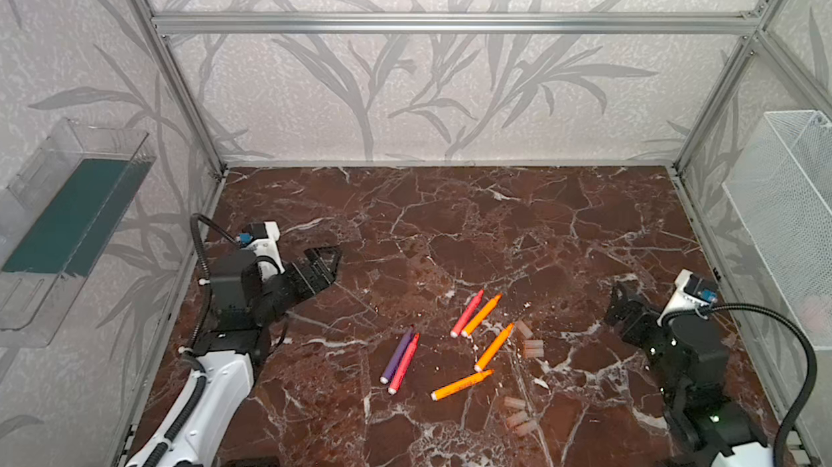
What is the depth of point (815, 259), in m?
0.82
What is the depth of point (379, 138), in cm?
122.5
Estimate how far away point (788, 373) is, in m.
0.93
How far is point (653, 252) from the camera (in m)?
1.07
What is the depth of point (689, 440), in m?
0.59
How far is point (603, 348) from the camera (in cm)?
93.0
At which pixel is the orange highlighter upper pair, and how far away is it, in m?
(467, 331), 0.941 m
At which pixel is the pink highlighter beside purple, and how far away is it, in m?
(412, 351), 0.916 m
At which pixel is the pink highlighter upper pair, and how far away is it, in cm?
(480, 295), 99.9 cm
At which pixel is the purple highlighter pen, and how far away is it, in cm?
(404, 340), 93.4 cm
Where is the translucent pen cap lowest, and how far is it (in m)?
(519, 420), 0.841 m
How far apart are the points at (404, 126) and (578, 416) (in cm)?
73.6
